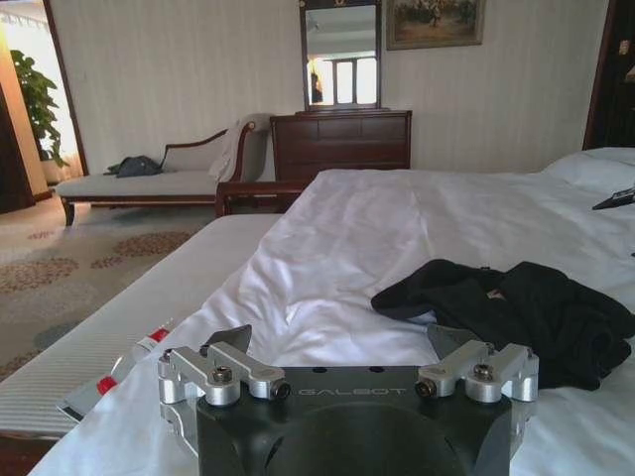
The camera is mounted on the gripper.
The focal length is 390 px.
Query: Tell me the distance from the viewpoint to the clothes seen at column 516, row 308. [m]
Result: about 0.52m
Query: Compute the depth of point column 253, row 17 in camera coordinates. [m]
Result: about 3.40m
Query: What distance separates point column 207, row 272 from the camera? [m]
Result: about 1.23m
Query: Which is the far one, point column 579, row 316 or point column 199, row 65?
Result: point column 199, row 65
